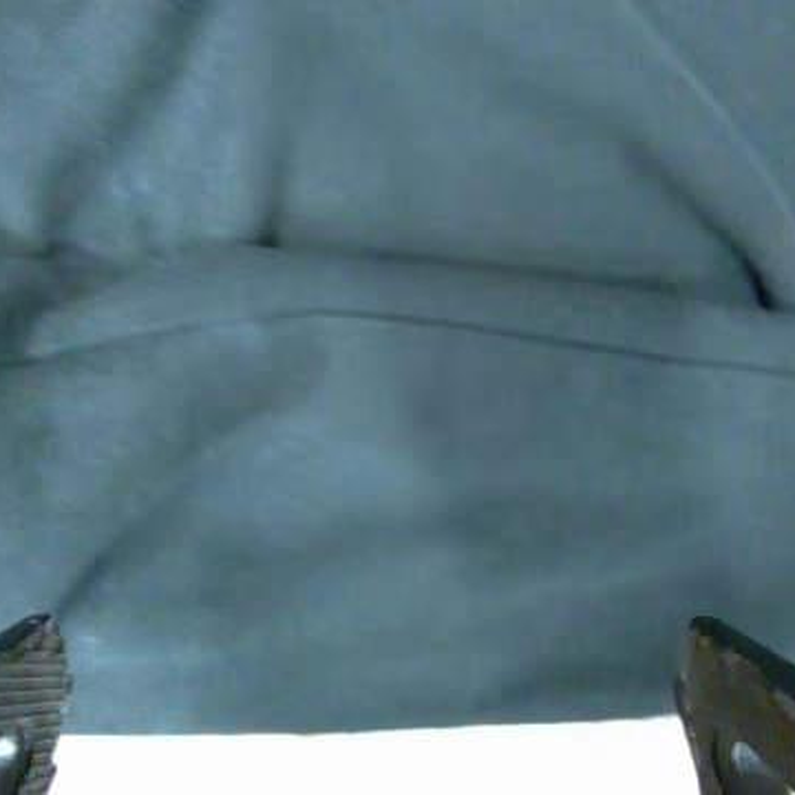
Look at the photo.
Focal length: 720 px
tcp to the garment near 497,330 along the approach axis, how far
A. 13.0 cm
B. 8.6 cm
B
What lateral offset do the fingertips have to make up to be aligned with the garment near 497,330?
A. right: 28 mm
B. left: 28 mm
A
